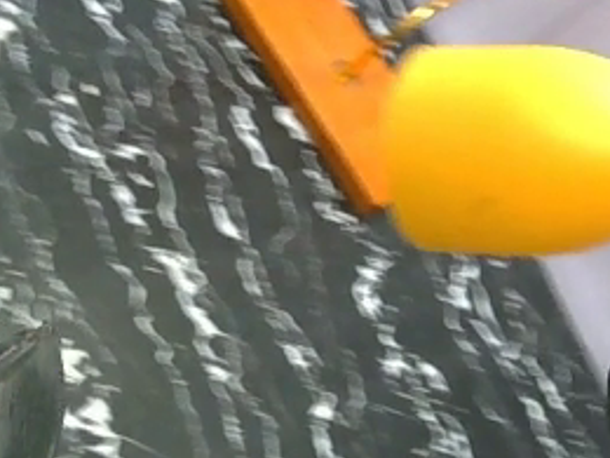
How far back from the lens is the surface at (36,198)?
535 mm
Can you tell me which is farther away, the surface at (383,320) or the surface at (456,109)?
the surface at (383,320)
Estimate, in the real 3D scene, the distance from the surface at (456,109) to the surface at (496,360).
449 mm
